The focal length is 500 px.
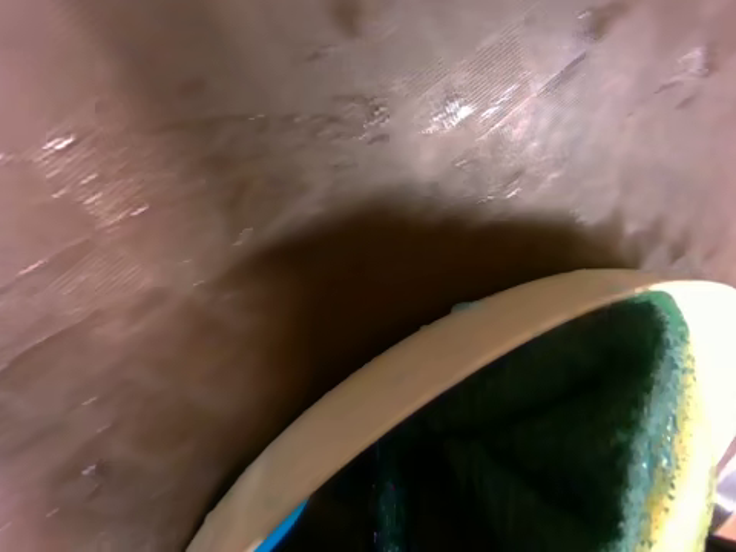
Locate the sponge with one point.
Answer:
(558,430)

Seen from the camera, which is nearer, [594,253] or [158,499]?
[158,499]

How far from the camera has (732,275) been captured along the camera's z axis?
0.154 meters

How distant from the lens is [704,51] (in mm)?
96

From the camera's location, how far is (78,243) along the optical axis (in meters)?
0.063

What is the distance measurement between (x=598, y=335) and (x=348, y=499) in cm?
5.4

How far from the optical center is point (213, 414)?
8.7 cm

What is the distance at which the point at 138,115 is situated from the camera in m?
0.058

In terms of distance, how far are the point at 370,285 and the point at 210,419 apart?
36mm

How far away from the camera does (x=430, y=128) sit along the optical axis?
77mm

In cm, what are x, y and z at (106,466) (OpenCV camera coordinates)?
(-4.2, 3.1, 8.2)

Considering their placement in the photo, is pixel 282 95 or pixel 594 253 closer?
pixel 282 95

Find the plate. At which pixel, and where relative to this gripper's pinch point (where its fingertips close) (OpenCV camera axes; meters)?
(482,341), offset (0.015, -0.024, -0.016)

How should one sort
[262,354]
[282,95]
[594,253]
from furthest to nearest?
[594,253], [262,354], [282,95]

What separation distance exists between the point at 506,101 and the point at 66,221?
66 millimetres

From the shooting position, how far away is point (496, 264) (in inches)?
3.93

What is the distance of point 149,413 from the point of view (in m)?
0.081

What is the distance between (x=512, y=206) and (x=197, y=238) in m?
0.057

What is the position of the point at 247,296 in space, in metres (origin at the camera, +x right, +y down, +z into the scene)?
(-0.018, 0.003, 0.078)
